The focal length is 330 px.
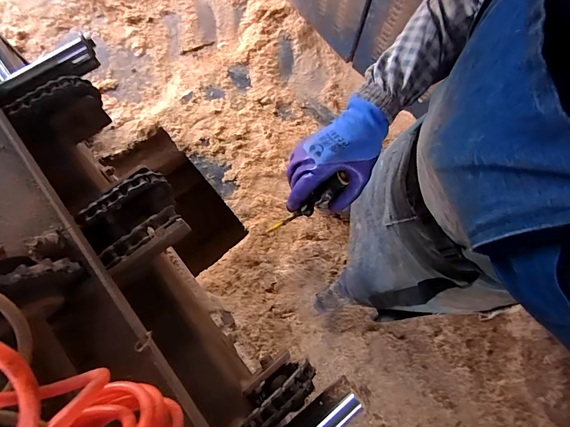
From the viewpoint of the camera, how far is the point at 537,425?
4.018 feet

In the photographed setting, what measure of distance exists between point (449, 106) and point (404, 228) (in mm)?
253

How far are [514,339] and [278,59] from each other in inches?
62.66

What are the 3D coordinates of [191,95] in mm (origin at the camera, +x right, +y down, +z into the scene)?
(-437, -553, 1555)

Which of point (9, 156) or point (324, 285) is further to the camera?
point (324, 285)

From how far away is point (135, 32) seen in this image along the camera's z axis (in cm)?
170.2

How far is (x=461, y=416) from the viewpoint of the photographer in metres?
1.227

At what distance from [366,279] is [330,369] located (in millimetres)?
638

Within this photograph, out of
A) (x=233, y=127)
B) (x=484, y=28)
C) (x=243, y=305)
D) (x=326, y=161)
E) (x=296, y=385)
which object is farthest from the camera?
(x=233, y=127)

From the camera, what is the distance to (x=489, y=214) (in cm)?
22.0

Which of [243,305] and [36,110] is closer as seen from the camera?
[36,110]

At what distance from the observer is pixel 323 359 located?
1.245 m

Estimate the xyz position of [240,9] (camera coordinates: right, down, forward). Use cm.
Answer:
(-23.3, -107.6, 175.1)

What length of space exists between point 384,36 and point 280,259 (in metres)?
0.959

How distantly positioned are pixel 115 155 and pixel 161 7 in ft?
2.891

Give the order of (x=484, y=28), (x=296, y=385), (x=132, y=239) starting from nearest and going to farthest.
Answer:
(x=484, y=28) → (x=296, y=385) → (x=132, y=239)

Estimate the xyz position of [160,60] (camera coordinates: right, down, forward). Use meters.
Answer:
(-0.616, -0.756, 1.638)

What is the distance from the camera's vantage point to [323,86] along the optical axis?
159.1cm

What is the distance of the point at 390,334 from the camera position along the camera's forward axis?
50.72 inches

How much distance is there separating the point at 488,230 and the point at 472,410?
4.459 ft

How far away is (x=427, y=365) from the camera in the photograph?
1282 mm

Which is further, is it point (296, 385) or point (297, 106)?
point (297, 106)

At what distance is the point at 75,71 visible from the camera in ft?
2.039
